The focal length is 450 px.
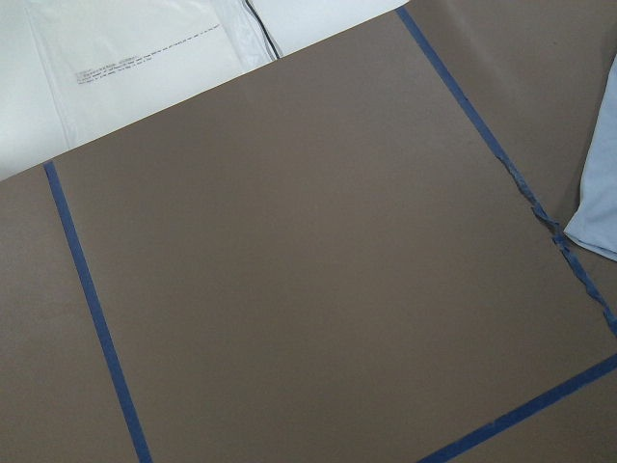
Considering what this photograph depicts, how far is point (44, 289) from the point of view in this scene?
412 mm

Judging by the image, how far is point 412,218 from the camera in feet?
1.366

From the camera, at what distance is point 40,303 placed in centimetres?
40.8

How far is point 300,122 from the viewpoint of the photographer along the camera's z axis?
450 mm

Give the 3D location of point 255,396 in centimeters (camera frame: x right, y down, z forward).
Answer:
(-4.5, 13.7, 37.8)

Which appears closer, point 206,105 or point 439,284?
point 439,284

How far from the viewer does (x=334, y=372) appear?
0.381 metres

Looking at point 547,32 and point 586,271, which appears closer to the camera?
point 586,271

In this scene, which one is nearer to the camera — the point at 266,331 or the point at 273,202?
the point at 266,331

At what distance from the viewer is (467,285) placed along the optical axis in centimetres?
39.7

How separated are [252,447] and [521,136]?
14.78 inches

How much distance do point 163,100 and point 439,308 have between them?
1.413 feet

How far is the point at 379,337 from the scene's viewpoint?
0.387 m

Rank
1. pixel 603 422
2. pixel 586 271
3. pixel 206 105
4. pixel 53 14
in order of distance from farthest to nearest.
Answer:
1. pixel 53 14
2. pixel 206 105
3. pixel 586 271
4. pixel 603 422

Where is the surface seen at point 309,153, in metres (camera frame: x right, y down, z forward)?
(0.001, -0.079, 0.440)

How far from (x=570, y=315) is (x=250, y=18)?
527 millimetres

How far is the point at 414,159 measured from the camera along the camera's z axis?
0.433m

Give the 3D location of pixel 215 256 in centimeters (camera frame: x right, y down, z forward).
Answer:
(-8.6, 2.0, 41.4)

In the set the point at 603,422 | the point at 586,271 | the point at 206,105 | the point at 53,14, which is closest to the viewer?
the point at 603,422

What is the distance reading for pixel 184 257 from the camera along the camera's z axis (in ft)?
1.363

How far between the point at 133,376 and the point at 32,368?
9.2cm

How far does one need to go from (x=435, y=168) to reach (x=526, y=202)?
8.9cm

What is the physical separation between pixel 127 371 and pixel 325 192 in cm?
23.8
